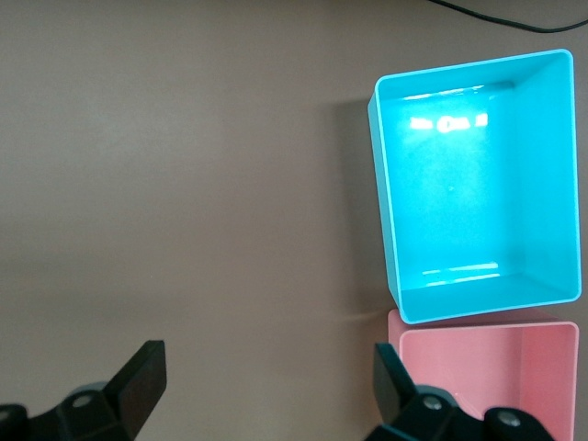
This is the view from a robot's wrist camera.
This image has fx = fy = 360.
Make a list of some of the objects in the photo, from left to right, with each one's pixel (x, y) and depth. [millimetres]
- blue plastic bin: [476, 171]; 540 mm
- pink plastic bin: [525, 359]; 564 mm

